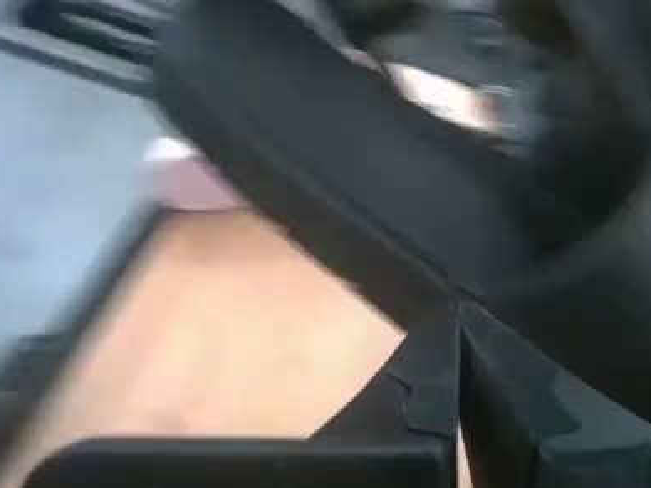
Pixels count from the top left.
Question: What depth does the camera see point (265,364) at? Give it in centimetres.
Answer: 45.4

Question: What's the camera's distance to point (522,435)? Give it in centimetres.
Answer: 5.8

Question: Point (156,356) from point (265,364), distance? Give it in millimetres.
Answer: 84

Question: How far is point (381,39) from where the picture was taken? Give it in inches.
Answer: 8.0

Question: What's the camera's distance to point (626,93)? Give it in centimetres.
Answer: 16.6

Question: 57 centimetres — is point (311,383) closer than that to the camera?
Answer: Yes

